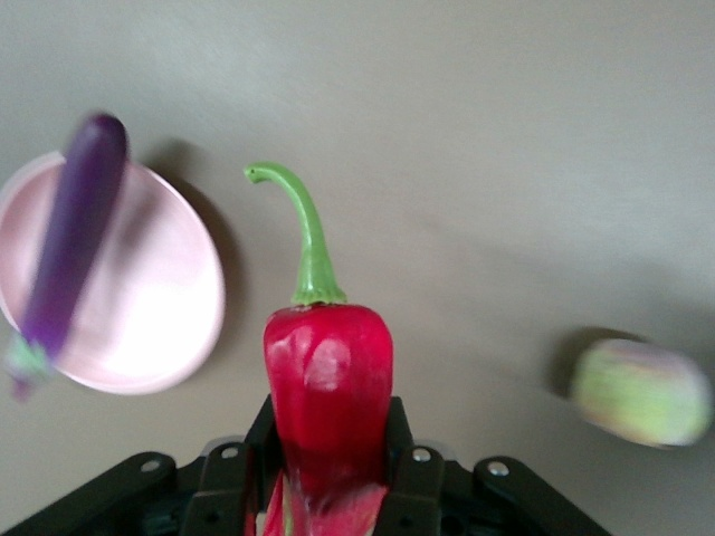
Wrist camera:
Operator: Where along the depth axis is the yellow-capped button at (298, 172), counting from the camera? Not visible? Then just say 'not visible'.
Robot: not visible
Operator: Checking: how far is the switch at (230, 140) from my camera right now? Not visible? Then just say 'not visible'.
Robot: not visible
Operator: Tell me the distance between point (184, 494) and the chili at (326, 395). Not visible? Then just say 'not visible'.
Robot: Between point (184, 494) and the chili at (326, 395), the distance is 4.3 cm.
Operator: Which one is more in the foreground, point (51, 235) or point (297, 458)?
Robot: In the comparison between point (51, 235) and point (297, 458), the closer to the camera is point (297, 458).
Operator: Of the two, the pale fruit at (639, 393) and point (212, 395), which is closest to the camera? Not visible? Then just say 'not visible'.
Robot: Between the pale fruit at (639, 393) and point (212, 395), the lens is nearest to the pale fruit at (639, 393).
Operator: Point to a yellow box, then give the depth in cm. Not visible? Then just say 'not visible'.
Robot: not visible
